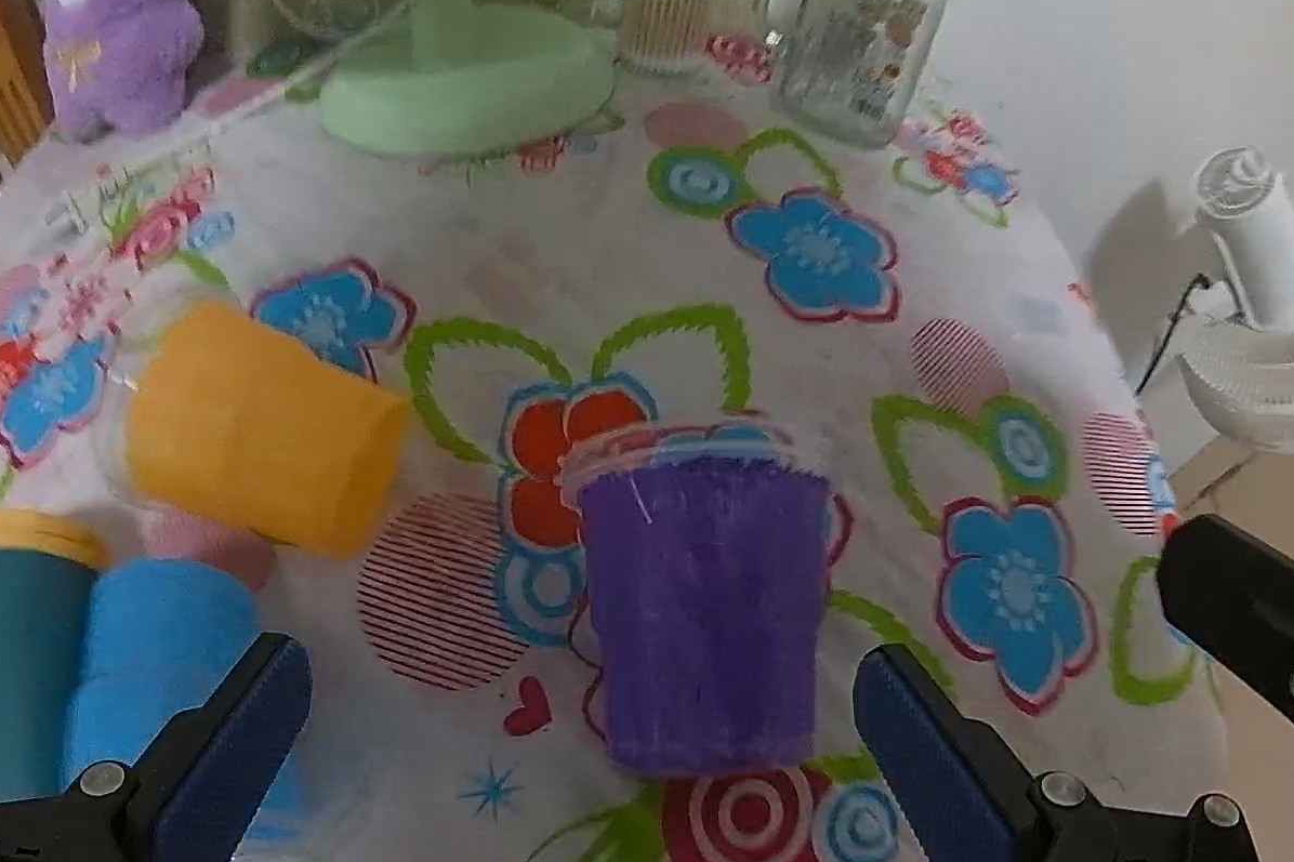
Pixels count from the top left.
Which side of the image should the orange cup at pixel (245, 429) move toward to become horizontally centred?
right
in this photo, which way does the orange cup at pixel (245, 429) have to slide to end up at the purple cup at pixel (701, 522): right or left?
right
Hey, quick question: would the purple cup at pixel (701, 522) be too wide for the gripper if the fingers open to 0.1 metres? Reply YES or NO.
NO
